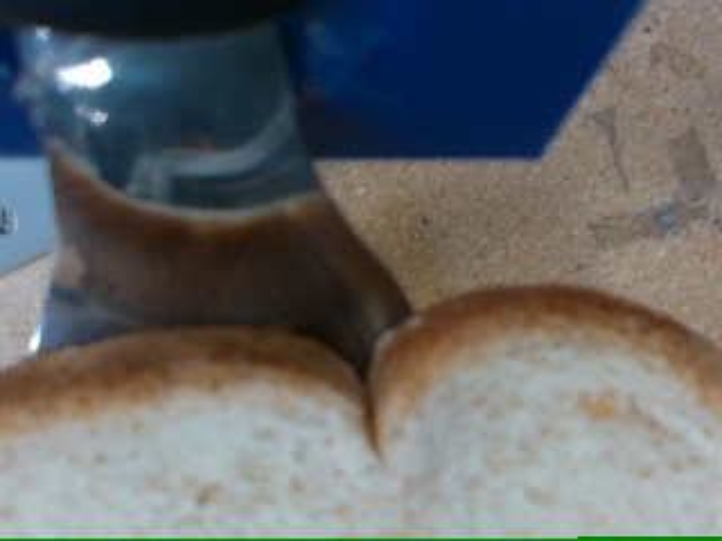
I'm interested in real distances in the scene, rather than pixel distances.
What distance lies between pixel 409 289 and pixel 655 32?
0.113 meters

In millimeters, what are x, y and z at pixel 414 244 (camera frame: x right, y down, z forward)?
(14, -8, 230)

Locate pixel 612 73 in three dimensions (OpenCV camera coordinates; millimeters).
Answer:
(77, -62, 222)

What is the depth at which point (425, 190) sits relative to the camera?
0.227 meters

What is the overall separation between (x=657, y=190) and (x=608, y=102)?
3.4 cm

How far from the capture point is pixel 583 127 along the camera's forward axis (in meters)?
0.226

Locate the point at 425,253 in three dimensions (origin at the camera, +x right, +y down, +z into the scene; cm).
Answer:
(1.8, -0.5, 23.1)

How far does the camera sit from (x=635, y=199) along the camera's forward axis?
0.759 feet

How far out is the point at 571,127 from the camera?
8.89 inches

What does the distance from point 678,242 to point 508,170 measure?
2.51 inches

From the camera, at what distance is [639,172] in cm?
23.0

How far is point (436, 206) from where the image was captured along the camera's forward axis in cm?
22.8

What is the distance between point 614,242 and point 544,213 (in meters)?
0.026

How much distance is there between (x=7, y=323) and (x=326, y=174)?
116 mm

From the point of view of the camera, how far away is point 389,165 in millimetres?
225

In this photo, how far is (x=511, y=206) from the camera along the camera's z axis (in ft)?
0.753

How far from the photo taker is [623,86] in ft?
0.734
